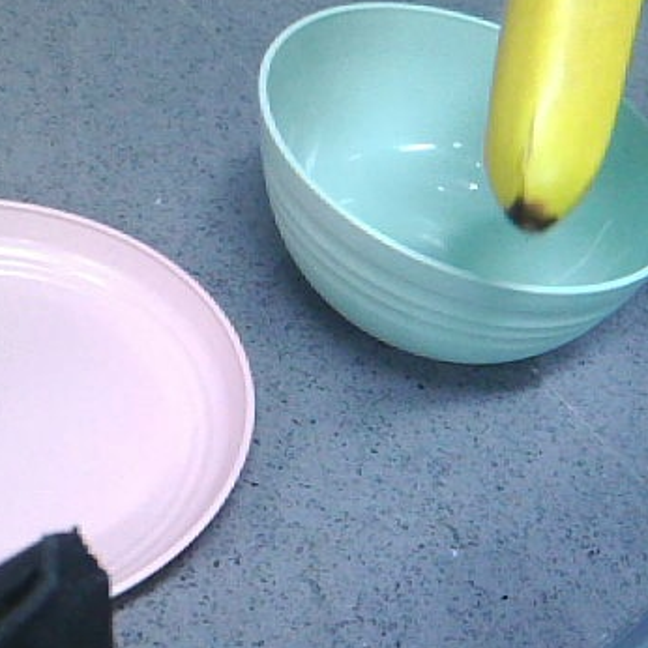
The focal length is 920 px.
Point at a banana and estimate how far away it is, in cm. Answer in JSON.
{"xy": [564, 47], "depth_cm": 28.4}
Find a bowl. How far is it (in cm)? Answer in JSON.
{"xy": [373, 88], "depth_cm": 46.5}
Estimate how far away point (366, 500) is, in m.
0.380
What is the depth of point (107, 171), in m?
0.459
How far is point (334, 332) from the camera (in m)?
0.434
